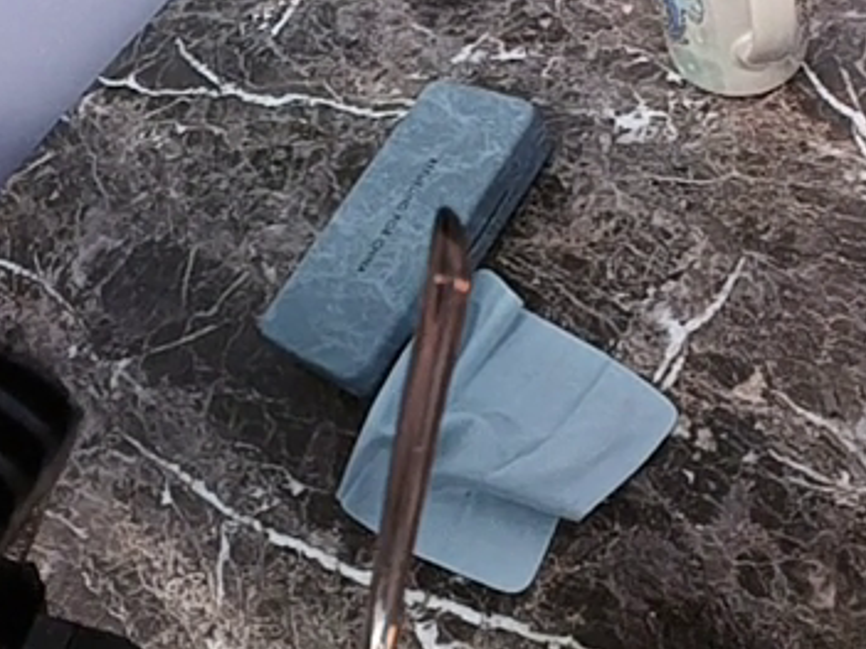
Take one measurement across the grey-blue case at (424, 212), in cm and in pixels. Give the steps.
Actual size ≈ 16.0 cm
Opposite edges: (313, 369), (508, 96)
Size in the image = √((508 − 313)² + (369 − 96)²) = 335 px
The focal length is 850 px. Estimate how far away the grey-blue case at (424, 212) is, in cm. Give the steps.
Distance from the camera = focal length × actual size ÷ size in the image = 850 × 16.0 ÷ 335 = 40.6 cm
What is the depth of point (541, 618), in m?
0.305
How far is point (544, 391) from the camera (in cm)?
35.2
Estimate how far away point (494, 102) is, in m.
0.401
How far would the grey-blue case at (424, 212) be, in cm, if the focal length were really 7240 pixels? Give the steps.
Distance from the camera = focal length × actual size ÷ size in the image = 7240 × 16.0 ÷ 335 = 345.8 cm
